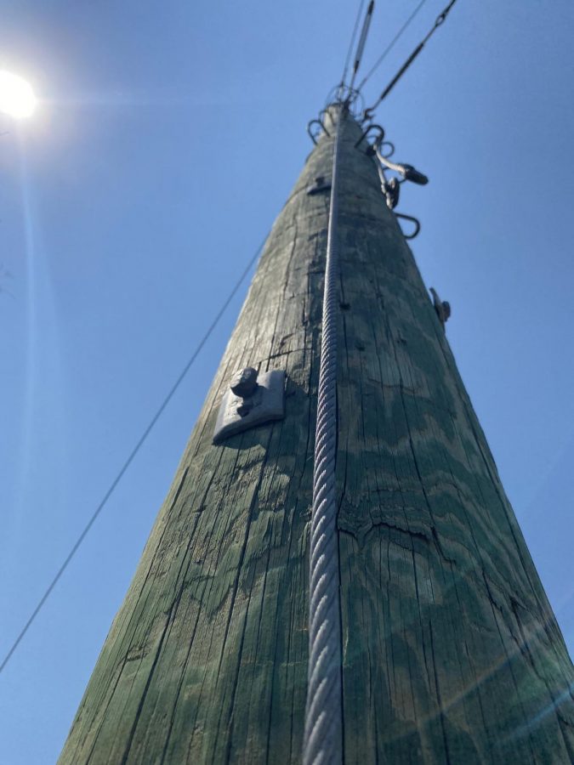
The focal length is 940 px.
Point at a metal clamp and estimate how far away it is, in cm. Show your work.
Pixel: (250, 402)
Edges: (213, 434), (284, 372)
Size in pixels = sqrt((284 - 213)**2 + (434 - 372)**2) = 94 px
Real size ~ 8.5 cm
Distance = focal length * real size / size in pixels = 940 * 8.5 / 94 = 85.0 cm
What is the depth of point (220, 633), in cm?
64.8
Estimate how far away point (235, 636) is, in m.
0.643
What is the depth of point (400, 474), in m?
0.748
